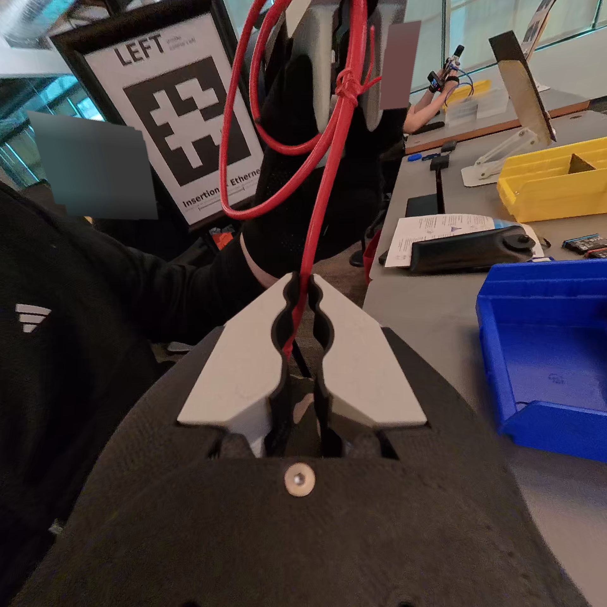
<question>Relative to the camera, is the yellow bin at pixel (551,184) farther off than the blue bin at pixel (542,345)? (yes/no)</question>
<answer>Yes</answer>
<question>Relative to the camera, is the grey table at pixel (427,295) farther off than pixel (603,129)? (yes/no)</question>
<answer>No</answer>
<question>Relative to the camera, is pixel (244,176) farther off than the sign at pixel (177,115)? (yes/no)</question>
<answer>Yes</answer>
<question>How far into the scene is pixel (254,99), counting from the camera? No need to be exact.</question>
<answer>About 17 centimetres</answer>
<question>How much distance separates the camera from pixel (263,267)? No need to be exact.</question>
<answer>About 26 centimetres</answer>
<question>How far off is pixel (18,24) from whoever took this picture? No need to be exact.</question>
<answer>About 293 centimetres</answer>
